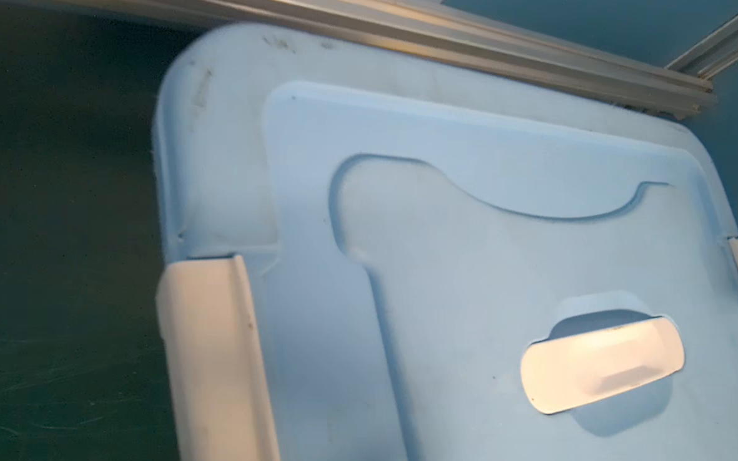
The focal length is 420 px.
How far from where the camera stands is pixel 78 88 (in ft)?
0.913

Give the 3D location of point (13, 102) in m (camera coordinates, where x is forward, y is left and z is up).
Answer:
(0.254, 0.216, 0.071)

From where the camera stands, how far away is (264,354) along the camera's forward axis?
0.330 feet

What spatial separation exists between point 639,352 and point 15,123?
1.159 ft

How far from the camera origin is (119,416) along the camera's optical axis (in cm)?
21.8

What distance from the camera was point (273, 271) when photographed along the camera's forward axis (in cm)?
11.1

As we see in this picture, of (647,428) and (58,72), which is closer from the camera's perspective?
(647,428)

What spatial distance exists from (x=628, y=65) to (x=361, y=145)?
1.558 feet

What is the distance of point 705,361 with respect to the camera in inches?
8.23

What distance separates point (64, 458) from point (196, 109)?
201mm

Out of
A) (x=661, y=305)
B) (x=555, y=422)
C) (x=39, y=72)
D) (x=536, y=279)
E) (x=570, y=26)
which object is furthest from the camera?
(x=570, y=26)

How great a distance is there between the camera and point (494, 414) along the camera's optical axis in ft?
0.433

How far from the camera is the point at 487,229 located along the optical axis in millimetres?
161

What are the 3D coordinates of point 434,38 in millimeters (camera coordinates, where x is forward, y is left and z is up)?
(354, -49, 134)

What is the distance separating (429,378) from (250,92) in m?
0.096

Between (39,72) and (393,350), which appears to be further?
(39,72)

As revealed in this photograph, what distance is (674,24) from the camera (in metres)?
0.551
